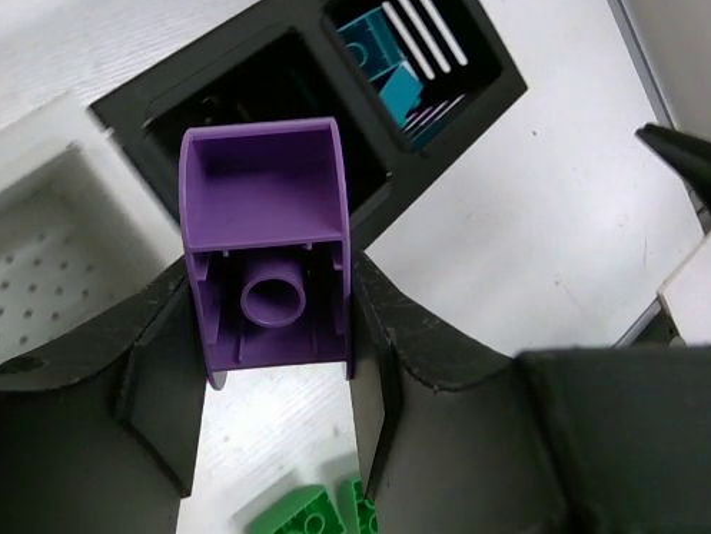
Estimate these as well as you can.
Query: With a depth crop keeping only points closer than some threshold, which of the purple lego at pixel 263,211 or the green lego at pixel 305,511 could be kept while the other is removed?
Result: the purple lego
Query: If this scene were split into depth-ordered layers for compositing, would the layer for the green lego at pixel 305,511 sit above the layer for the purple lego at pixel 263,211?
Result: no
